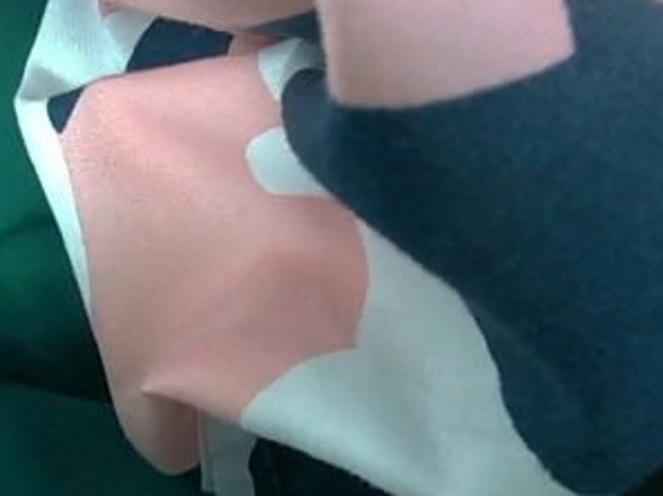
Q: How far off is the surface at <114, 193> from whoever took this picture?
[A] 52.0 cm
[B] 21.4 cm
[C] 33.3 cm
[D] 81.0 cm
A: B
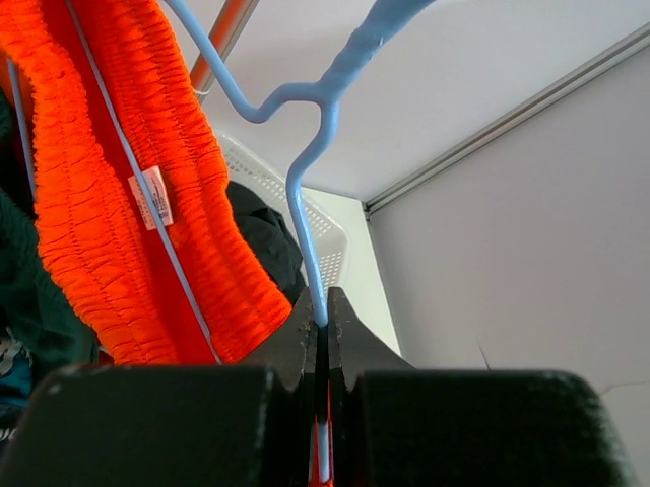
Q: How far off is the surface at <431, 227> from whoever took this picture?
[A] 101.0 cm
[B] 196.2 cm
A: A
